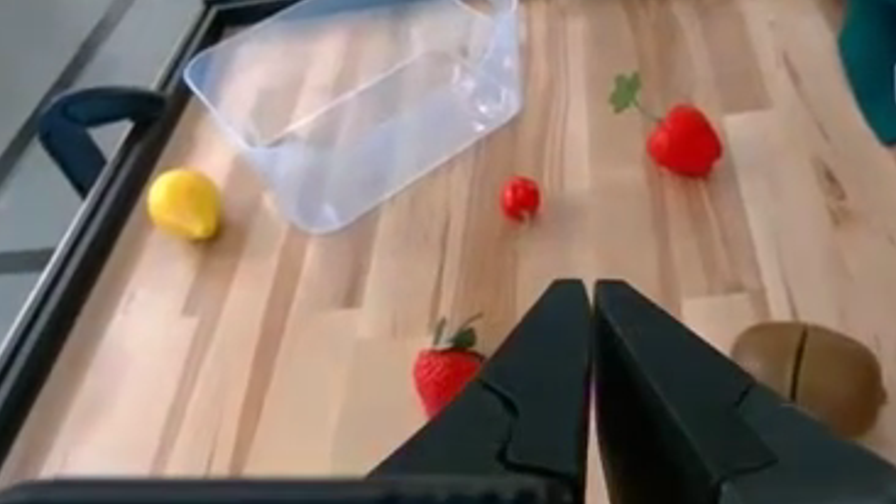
Prompt: Could you estimate how far the brown kiwi near (x=809, y=360) is from the camera, in cm?
Response: ~33.6 centimeters

Prompt: Give me the width of the yellow lemon near (x=184, y=192), please. [cm]
Response: ~4.3 centimeters

Prompt: Camera distance of the yellow lemon near (x=184, y=192), in cm?
Response: ~50.5 centimeters

